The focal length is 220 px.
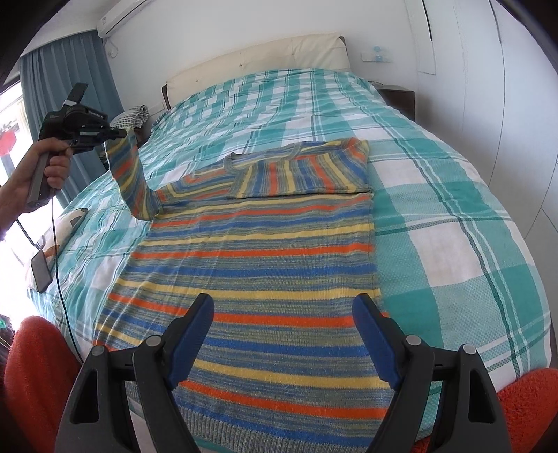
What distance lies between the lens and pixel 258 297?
203mm

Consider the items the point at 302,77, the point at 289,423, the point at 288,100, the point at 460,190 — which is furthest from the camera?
the point at 302,77

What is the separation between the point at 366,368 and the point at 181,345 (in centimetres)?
13.6

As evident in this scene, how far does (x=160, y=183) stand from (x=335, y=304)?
22.13 inches

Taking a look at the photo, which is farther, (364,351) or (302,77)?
(302,77)

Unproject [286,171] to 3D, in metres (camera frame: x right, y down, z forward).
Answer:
(0.008, -0.121, 0.369)

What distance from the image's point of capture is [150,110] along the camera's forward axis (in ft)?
5.867

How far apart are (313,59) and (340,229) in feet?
5.476

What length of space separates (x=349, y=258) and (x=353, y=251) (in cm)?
1.0

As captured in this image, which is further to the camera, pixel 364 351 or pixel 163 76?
pixel 163 76

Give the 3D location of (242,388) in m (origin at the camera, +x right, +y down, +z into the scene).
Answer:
(-0.033, 0.124, 0.147)

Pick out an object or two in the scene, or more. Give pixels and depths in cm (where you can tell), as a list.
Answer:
- headboard [258,59]: 123.5 cm
- teal-and-white checked bedspread [436,216]: 21.9 cm
- phone [40,272]

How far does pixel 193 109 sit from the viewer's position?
4.446 feet

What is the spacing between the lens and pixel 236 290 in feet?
0.701

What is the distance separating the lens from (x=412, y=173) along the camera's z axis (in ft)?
0.945

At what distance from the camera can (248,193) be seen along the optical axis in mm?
346

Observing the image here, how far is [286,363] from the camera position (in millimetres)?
155

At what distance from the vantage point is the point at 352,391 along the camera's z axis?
12.7 centimetres
